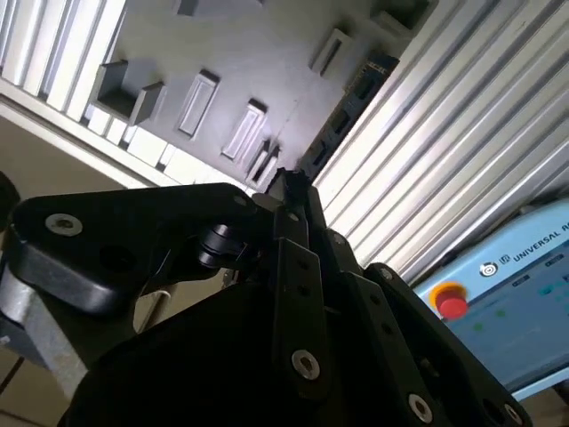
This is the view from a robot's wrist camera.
Q1. how wide is the red button, more than 6 centimetres?
A1. no

Q2. What depth does the camera see the red button at? Write numbers in words.
A2. thirty-five centimetres

